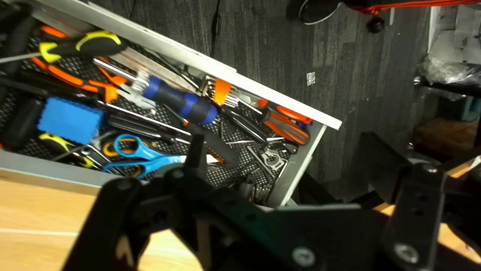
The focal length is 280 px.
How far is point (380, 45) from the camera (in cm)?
133.3
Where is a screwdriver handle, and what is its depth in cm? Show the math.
Location: (189, 104)
Opposite edges: (147, 87), (215, 117)
Span in the image = √((215 - 147)² + (117 - 87)²) = 74 px
Physical span ≈ 10.3 cm
Distance from the camera = focal length × physical span / span in the image = 280 × 10.3 / 74 = 39.0 cm
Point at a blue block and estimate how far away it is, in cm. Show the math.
Location: (70, 119)
Opposite edges: (64, 137), (76, 102)
Span in the image = √((76 - 64)² + (137 - 102)²) = 37 px
Physical span ≈ 4.5 cm
Distance from the camera = focal length × physical span / span in the image = 280 × 4.5 / 37 = 34.1 cm
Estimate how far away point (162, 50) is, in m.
0.34
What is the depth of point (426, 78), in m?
1.49
